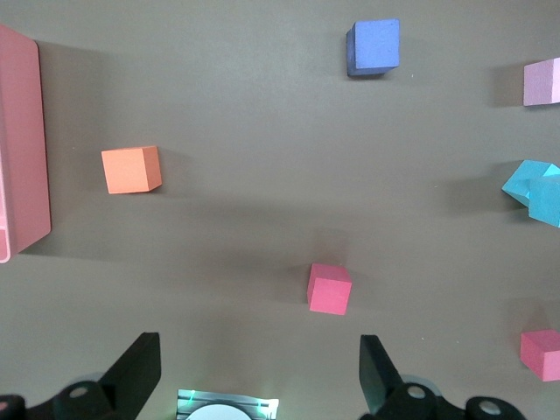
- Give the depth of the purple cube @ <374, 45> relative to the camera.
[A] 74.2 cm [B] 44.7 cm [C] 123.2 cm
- [B] 44.7 cm
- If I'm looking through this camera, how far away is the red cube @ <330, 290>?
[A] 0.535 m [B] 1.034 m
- [A] 0.535 m
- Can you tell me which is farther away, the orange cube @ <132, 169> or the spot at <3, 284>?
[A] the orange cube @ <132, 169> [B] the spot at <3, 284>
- [B] the spot at <3, 284>
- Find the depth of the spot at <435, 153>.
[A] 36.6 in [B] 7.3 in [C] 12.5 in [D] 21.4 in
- [D] 21.4 in
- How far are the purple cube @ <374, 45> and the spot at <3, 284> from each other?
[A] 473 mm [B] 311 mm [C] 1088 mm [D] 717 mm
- [D] 717 mm
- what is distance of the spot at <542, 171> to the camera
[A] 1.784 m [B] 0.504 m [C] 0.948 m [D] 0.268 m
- [B] 0.504 m
